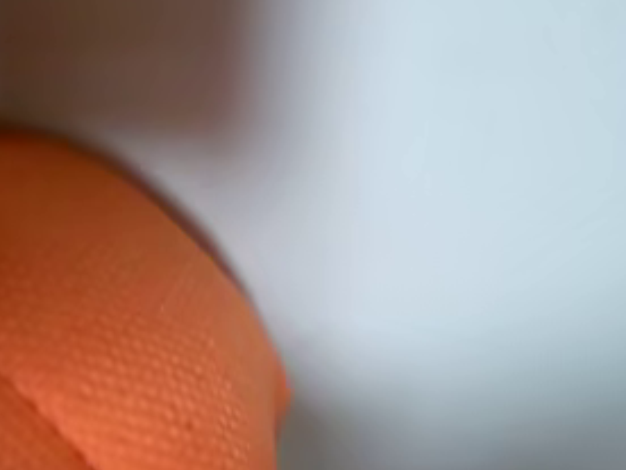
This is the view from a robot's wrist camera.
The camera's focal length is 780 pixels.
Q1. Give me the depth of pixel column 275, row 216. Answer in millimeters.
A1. Roughly 92 millimeters.

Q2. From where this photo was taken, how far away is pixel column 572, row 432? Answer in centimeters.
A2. Pixel column 572, row 432 sits about 11 centimeters away.

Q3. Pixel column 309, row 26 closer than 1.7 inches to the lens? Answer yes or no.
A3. no

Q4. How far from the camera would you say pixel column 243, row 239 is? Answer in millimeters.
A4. Estimated at 93 millimeters.

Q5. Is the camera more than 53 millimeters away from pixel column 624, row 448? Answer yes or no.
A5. yes

